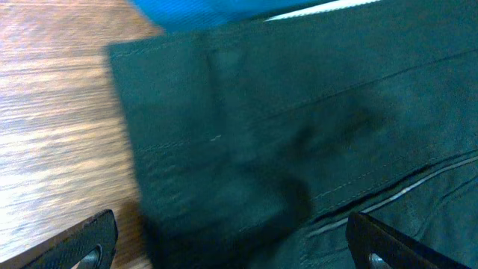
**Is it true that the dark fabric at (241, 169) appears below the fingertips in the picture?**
No.

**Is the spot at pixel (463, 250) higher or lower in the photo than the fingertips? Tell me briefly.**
The spot at pixel (463, 250) is lower in the photo.

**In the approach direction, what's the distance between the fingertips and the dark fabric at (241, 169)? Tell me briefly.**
The axial distance from the jaws to the dark fabric at (241, 169) is 3.4 cm.

